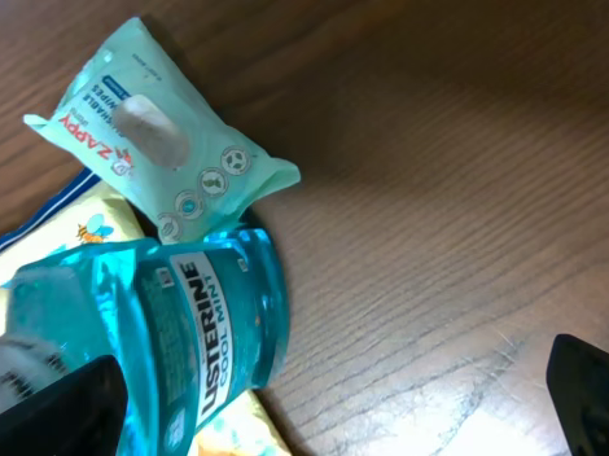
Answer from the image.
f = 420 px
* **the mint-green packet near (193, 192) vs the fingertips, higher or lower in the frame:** higher
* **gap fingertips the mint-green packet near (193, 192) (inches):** 5.4
